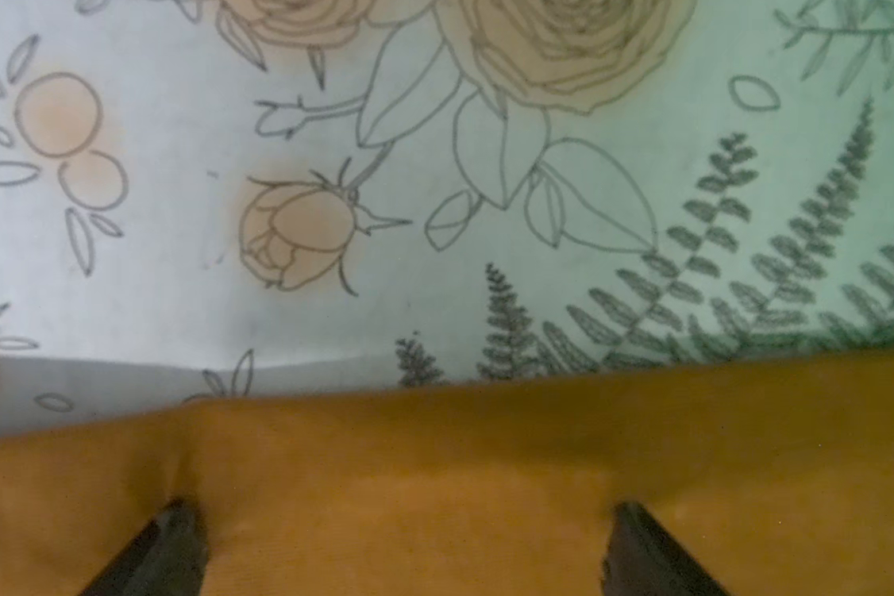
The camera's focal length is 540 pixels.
The side-to-side move that centers the gripper on the cloth at (x=369, y=556) is 0.6 cm to the left.
